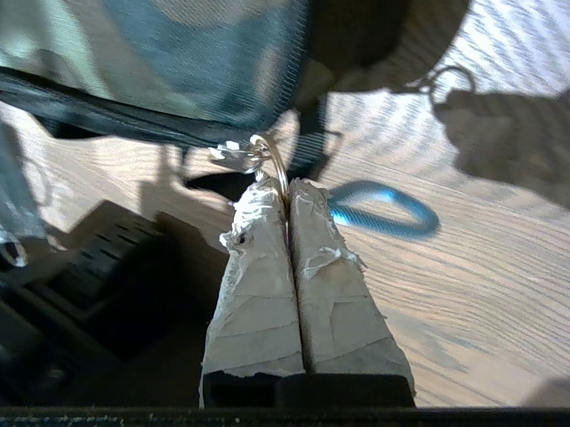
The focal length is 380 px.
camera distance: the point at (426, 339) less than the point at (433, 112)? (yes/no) no
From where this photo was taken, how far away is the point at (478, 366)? ~34.9 centimeters
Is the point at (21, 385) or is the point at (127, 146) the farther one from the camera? the point at (127, 146)
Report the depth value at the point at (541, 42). ~22.3 centimeters
